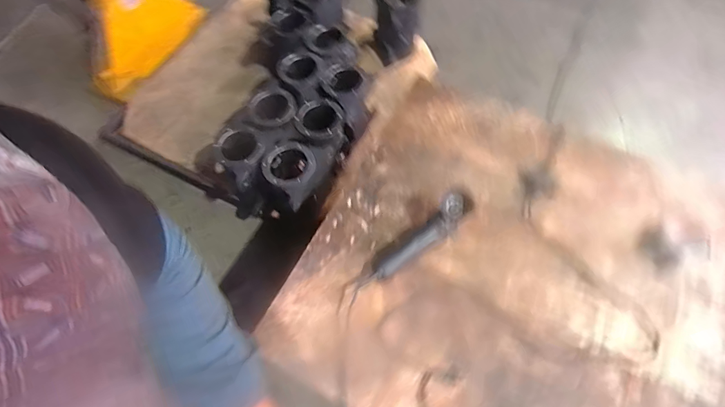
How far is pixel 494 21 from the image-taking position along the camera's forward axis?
2.082 meters

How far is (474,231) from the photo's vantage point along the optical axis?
103.9 centimetres

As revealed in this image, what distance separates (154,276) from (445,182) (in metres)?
0.842

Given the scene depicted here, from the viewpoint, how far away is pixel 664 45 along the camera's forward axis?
7.215ft

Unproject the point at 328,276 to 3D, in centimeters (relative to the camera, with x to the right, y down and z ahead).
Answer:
(-8.5, 18.2, 98.7)

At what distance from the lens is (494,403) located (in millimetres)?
840

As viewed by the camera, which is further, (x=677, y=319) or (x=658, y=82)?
(x=658, y=82)

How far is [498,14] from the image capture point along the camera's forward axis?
211.5cm

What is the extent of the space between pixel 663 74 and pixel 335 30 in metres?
1.818

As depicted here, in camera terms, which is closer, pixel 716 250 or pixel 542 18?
pixel 716 250

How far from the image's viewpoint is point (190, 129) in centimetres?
169.6

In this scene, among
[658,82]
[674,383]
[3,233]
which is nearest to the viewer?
[3,233]

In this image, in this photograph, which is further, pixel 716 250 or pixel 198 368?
pixel 716 250

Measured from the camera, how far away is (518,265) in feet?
3.244

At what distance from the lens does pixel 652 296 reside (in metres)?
0.929

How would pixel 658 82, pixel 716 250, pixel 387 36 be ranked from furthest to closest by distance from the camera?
pixel 658 82 > pixel 387 36 > pixel 716 250

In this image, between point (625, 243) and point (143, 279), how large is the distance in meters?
1.053

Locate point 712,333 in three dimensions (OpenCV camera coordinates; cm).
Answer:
(80.5, 29.9, 91.5)

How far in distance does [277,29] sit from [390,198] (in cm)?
91.9

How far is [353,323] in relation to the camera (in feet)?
3.098

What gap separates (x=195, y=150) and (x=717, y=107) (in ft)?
8.520

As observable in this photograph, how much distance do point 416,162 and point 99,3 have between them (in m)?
1.661

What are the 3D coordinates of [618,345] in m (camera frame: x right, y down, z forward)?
(0.573, 0.319, 0.890)
